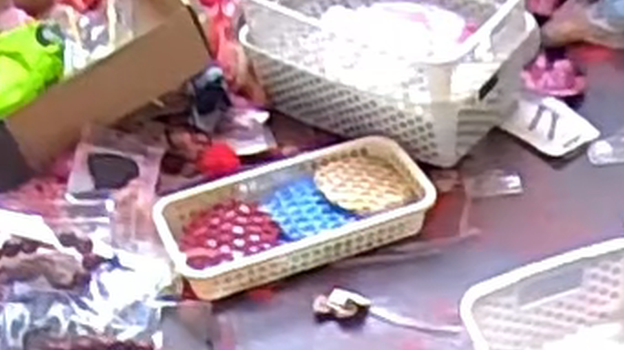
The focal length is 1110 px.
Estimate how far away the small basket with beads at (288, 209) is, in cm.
113.0
